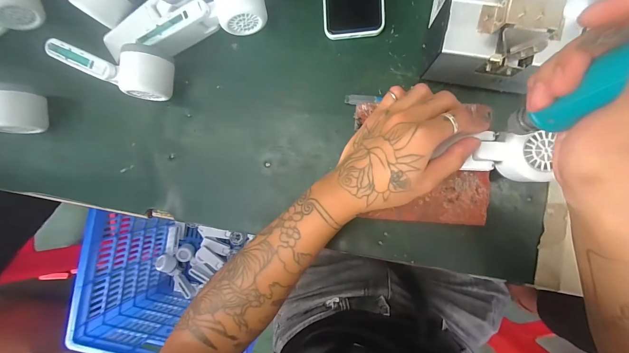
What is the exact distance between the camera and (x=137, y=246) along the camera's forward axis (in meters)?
0.93

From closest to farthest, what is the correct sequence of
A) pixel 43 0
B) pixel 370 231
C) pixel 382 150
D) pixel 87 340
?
1. pixel 382 150
2. pixel 370 231
3. pixel 43 0
4. pixel 87 340

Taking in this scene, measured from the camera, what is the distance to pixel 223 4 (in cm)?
33.8

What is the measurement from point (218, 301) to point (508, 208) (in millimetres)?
346

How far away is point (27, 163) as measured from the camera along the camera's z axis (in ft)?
1.28

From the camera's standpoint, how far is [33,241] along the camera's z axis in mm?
1029

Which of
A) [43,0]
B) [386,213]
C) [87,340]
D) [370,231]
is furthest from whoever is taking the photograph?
[87,340]

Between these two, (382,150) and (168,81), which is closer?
(382,150)

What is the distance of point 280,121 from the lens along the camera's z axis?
0.39 m

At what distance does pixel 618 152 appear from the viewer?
0.15 m

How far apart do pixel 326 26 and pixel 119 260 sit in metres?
0.89

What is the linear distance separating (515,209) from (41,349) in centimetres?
131.2

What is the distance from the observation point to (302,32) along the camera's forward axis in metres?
0.38

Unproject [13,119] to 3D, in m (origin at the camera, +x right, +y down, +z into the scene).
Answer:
(-0.380, -0.072, 0.362)

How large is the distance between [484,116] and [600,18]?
167mm

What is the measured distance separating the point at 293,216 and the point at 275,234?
2.6 cm

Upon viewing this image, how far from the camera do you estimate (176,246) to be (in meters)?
1.07

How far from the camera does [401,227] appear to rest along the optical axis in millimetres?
352

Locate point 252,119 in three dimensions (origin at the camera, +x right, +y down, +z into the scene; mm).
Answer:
(-85, -78, 389)

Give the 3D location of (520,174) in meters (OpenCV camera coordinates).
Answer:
(0.199, -0.002, 0.277)

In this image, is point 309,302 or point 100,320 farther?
point 100,320

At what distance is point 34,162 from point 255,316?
373mm
